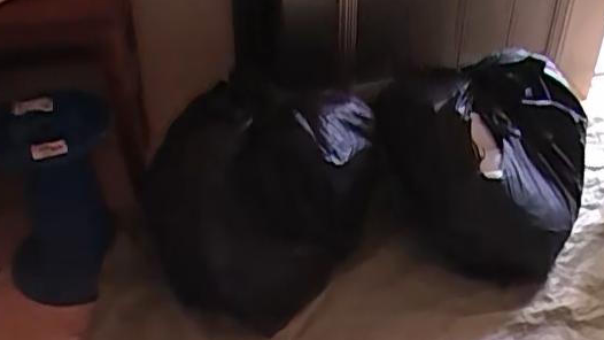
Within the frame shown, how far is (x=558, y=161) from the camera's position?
3.853 feet

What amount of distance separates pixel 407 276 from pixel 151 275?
41.5 cm

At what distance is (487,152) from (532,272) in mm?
228

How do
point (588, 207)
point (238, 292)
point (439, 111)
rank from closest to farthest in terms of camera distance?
point (238, 292) → point (439, 111) → point (588, 207)

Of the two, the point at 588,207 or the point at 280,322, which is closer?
the point at 280,322

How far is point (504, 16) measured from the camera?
144.6 centimetres

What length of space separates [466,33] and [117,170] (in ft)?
2.69

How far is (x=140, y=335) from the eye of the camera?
98.7 cm

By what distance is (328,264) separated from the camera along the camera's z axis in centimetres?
100.4

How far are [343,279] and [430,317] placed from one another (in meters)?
0.15

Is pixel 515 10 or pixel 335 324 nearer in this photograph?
pixel 335 324

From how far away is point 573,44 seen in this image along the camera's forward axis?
1.55 m

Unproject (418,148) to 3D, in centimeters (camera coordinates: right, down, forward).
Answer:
(19.9, -3.6, 112.8)

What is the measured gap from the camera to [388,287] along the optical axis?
106.6 cm

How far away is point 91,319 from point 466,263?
1.967 ft

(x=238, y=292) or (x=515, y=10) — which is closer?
(x=238, y=292)

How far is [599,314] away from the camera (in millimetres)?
1082

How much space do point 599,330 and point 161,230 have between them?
2.362ft

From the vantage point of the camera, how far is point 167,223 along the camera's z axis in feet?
3.47

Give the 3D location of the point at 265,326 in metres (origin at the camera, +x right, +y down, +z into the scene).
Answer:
(-0.054, 0.233, 0.983)

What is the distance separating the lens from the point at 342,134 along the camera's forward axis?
3.306ft

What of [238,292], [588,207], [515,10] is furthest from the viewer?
[515,10]

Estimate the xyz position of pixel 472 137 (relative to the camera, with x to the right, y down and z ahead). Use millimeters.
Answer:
(272, -52, 1055)
